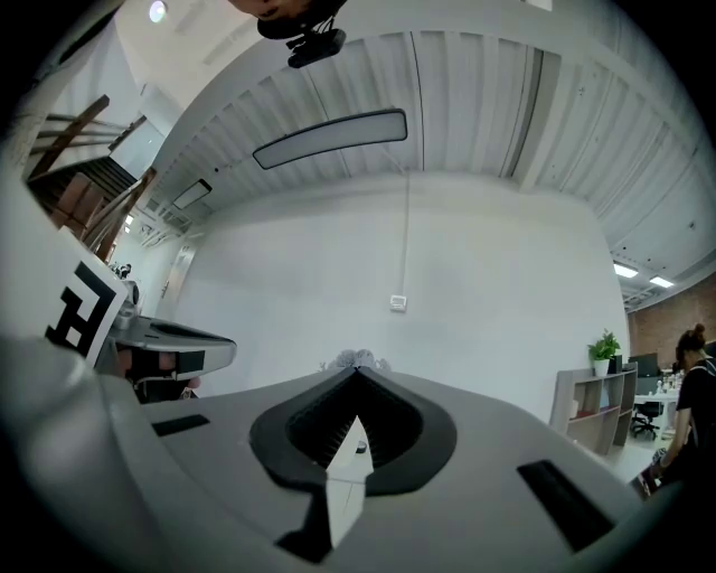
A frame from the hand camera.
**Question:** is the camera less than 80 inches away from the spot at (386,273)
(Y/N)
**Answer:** Y

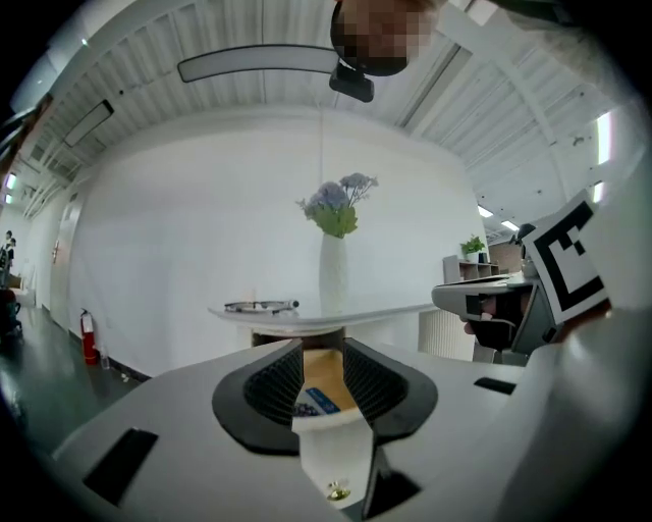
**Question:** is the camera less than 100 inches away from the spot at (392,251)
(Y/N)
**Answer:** Y

